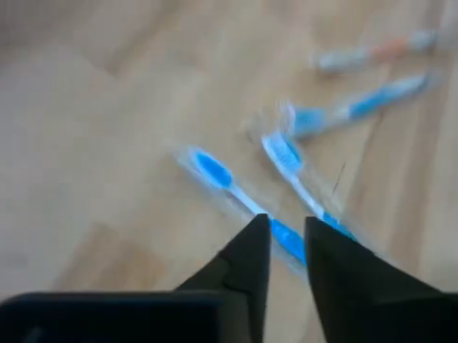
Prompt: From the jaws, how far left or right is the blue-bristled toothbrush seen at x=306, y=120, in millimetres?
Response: 28 mm right.

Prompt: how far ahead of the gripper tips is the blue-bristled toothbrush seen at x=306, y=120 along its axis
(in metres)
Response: Around 0.16 m.

